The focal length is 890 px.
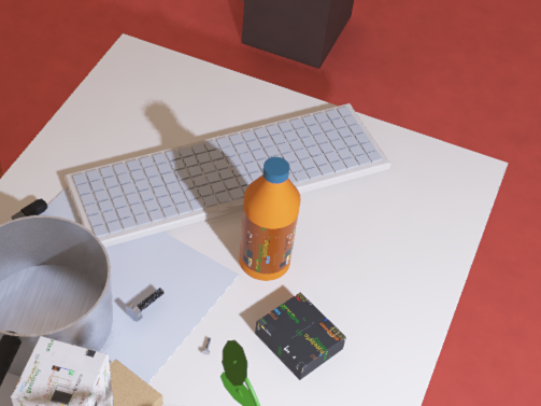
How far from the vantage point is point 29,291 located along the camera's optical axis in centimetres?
108.1

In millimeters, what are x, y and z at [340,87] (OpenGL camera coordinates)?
(191, 316, -2488)

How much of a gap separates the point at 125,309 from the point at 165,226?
132 mm

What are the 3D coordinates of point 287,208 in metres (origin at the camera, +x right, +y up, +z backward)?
(0.020, -0.006, -1.038)

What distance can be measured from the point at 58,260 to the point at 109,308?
126 mm

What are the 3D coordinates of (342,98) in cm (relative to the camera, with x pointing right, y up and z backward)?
(19.5, 28.3, -246.0)

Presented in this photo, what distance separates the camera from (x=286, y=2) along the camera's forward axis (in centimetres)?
241.3

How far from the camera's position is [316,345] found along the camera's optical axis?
1.039 meters

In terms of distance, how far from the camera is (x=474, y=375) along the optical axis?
1.921 m

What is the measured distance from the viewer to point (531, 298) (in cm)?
206.8

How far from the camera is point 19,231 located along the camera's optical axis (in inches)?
41.37

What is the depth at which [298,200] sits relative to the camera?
105.2 centimetres

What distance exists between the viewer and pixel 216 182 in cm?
121.0

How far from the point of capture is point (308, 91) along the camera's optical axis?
2.469 meters
